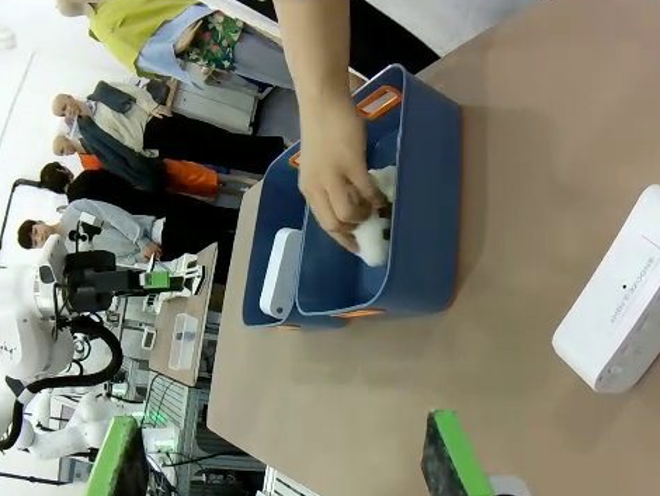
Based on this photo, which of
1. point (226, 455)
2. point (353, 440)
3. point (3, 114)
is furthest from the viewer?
point (3, 114)

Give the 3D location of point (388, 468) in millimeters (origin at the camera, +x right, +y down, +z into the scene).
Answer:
(71, 265, 572)

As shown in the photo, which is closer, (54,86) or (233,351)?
(233,351)

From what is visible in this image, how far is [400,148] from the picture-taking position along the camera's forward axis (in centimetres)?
52.0

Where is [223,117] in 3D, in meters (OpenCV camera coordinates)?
(-0.820, -1.024, 3.825)

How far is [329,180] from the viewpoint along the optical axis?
51.9cm

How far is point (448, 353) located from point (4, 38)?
427.9cm

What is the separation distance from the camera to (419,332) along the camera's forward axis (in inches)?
23.55

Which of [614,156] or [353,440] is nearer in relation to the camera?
[614,156]

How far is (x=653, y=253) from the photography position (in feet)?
0.887

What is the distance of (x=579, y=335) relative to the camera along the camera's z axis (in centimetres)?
30.9

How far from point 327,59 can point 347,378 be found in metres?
0.440

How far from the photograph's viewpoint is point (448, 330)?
0.548m

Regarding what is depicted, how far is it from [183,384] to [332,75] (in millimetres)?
1851

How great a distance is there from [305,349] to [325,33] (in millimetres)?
545

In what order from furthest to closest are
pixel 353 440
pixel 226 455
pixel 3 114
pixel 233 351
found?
pixel 3 114
pixel 226 455
pixel 233 351
pixel 353 440

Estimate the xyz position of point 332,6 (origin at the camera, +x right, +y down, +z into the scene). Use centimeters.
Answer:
(0.3, -26.6, 51.8)

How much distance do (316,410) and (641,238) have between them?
606mm

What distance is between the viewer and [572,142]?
1.463 feet

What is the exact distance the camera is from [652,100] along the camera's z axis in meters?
0.366

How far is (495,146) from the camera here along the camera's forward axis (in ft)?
1.819

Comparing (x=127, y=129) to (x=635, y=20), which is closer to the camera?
(x=635, y=20)

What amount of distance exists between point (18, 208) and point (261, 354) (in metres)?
3.137
